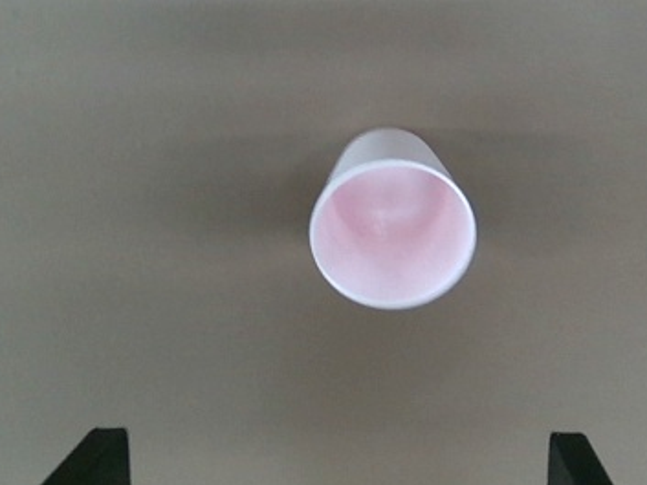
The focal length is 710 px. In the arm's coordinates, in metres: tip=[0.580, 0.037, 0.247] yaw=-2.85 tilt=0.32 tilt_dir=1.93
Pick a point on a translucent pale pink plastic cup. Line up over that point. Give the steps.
Translucent pale pink plastic cup: at (391, 231)
Where the gripper would land: (353, 161)
Error right in the image ≈ 0.018 m
Error up in the image ≈ -0.062 m
Image right, in the arm's axes = (cos(yaw), sin(yaw)) = (cos(-2.85), sin(-2.85)) = (-0.958, -0.287)
Image up, in the arm's axes = (-sin(yaw), cos(yaw)) = (0.287, -0.958)
Move = error right × image right + error up × image up = 0.018 × (-0.958, -0.287) + (-0.062) × (0.287, -0.958) = (-0.035, 0.054) m
Goal = tip + move = (0.580, 0.037) + (-0.035, 0.054) = (0.545, 0.091) m
Length of the move = √((-0.035)² + 0.054²) = 0.064 m
Lined up before moving (within 0.02 m)? 0.064 ≥ 0.02, so no
